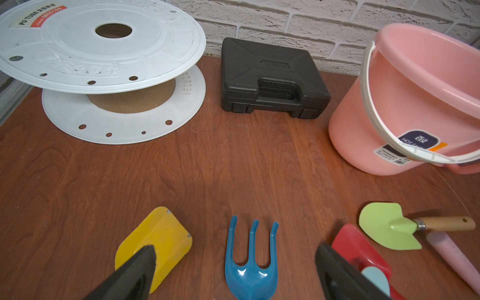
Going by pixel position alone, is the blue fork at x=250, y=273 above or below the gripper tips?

In the picture, the blue fork at x=250, y=273 is below the gripper tips.

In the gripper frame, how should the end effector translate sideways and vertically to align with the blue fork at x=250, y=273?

In the gripper's own frame, pointing the fingers straight at the blue fork at x=250, y=273 calls for a shift of 1.8cm right and 14.2cm down.

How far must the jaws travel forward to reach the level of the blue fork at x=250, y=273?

Along the gripper's pointing direction, the blue fork at x=250, y=273 lies ahead of the fingertips by 6.8cm.

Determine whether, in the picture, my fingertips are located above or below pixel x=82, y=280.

The fingertips appear above pixel x=82, y=280 in the picture.

